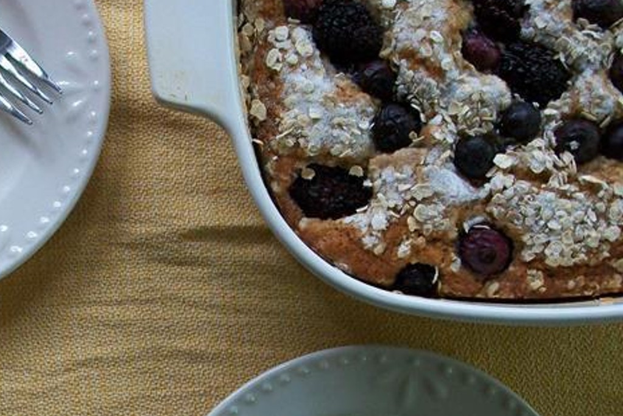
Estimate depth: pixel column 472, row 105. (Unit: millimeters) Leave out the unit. 509
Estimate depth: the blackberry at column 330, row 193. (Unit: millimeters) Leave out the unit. 517
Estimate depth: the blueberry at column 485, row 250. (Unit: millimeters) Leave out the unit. 511
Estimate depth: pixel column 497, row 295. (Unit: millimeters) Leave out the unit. 515
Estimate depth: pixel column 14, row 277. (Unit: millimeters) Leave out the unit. 583
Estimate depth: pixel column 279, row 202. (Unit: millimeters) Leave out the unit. 521
